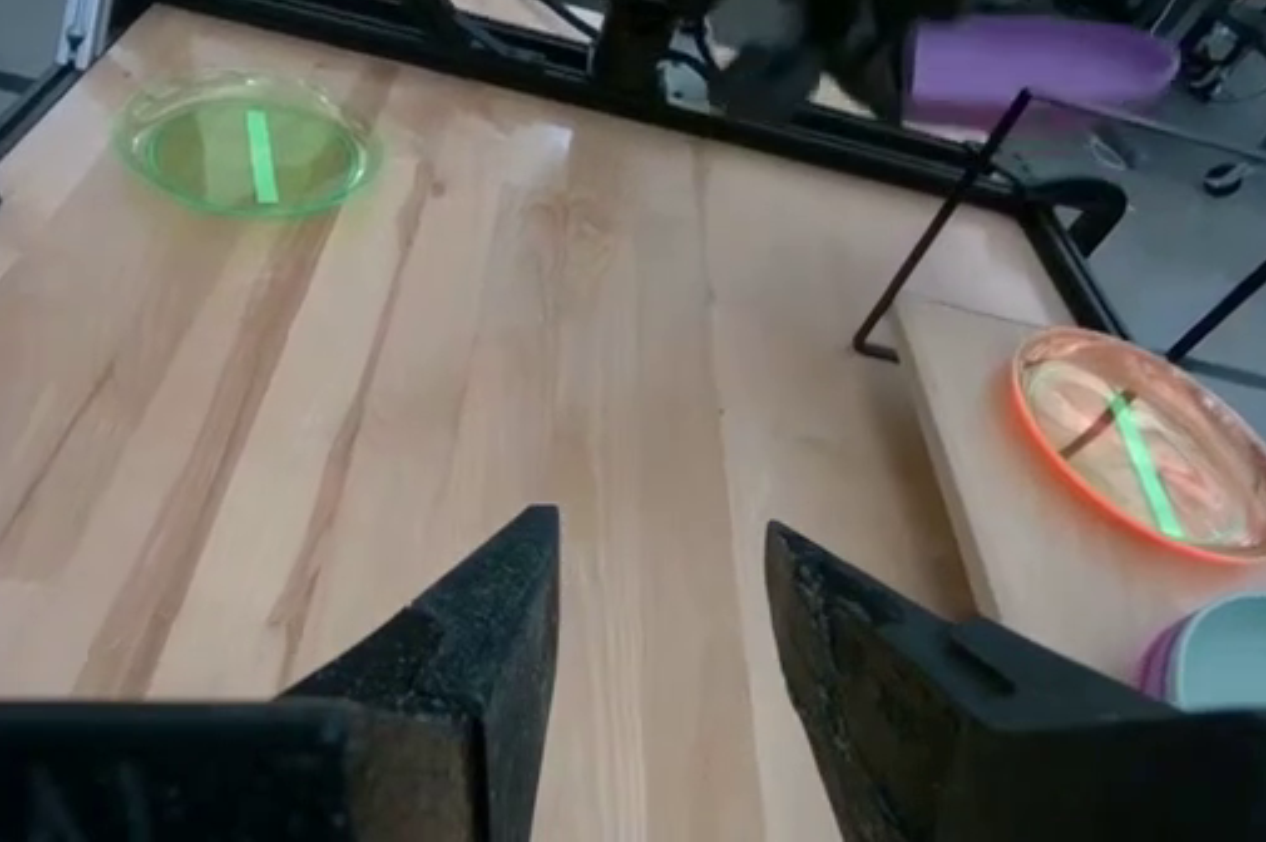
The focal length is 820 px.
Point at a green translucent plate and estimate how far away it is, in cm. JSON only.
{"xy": [236, 139], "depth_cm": 51.3}
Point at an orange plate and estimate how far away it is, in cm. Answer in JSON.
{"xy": [1139, 437], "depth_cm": 43.5}
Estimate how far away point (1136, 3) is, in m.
3.414
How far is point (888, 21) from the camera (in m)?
0.396
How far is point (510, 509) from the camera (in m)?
0.376
